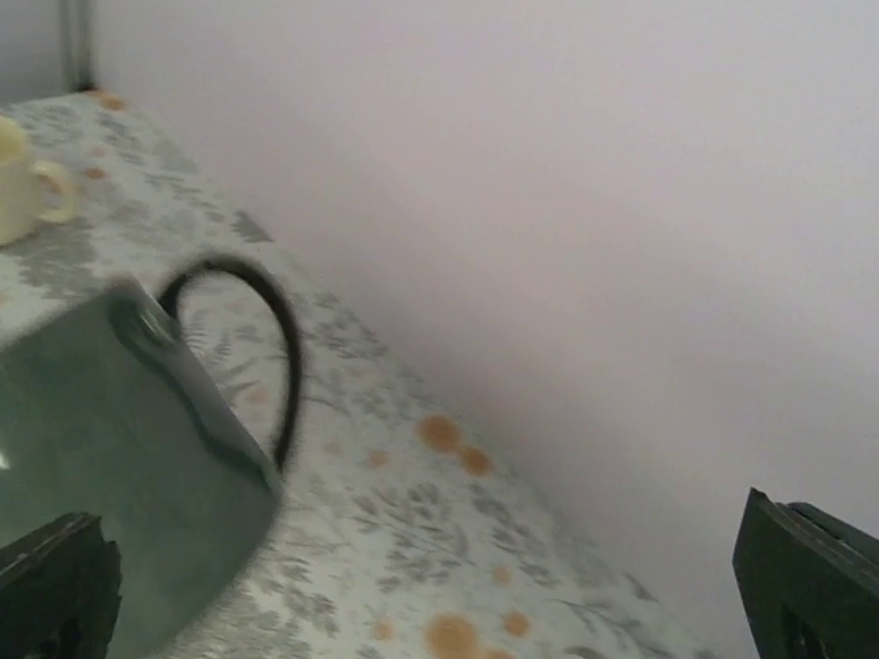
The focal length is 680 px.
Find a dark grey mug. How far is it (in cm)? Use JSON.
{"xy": [86, 425], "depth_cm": 16.4}
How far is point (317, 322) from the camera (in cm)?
67.3
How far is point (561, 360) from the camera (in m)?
0.539
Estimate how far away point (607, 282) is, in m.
0.484
